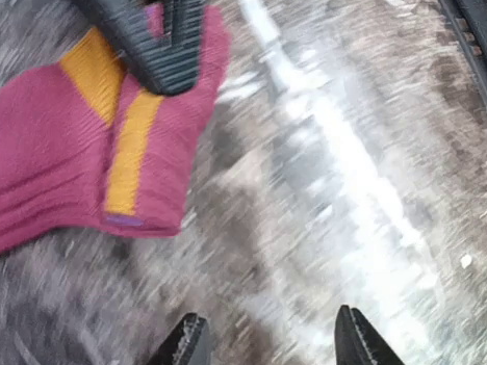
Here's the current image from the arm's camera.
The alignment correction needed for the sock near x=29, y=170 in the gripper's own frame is 92 millimeters to the left and 29 millimeters up.
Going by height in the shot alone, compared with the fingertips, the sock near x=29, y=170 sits higher.
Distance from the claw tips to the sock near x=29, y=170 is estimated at 104 millimeters.
